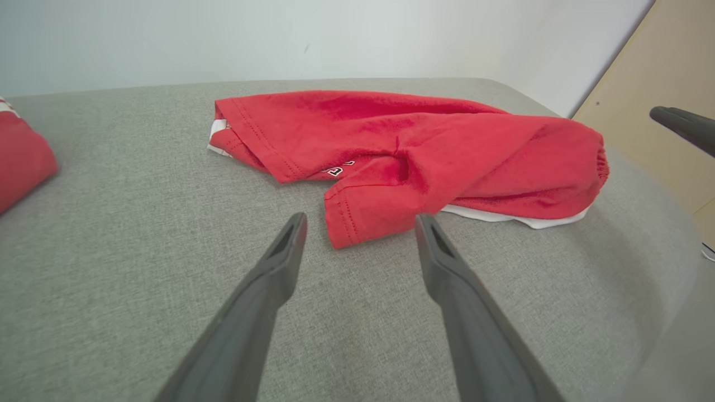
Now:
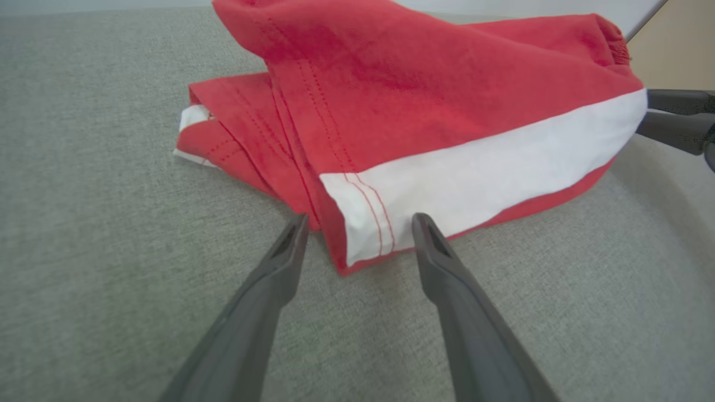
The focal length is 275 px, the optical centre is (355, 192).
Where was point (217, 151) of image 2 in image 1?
[226, 145]
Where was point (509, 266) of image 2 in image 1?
hidden
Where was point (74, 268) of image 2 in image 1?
[151, 192]
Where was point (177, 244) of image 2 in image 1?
[202, 186]
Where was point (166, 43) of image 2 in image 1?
[201, 100]
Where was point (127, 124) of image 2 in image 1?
[179, 137]
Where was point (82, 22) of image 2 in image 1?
[152, 90]
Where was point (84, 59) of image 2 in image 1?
[155, 108]
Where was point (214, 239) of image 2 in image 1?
[220, 185]
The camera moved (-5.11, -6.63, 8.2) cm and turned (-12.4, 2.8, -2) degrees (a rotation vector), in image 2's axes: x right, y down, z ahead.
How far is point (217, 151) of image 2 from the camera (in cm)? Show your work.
Same point in image 1: (226, 145)
Lens distortion: small
Corrected for the turn = (226, 145) rotated by (12.4, -2.8, 2) degrees = (203, 73)
Parallax in y = 73 − 151 = -78 px
Pixels from centre = 73 − 192 = -119 px
Depth = (focal length × move down − pixels from centre × move ahead) ÷ parallax = (275 × (-6.63) − (-119) × 8.2) ÷ (-78) = (-1823.25 − (-975.8)) ÷ (-78) = -847.45 ÷ (-78) = 10.9 cm
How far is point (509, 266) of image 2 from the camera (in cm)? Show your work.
Same point in image 1: hidden, so can't triangulate
Depth by eye ≈ 12.6 cm
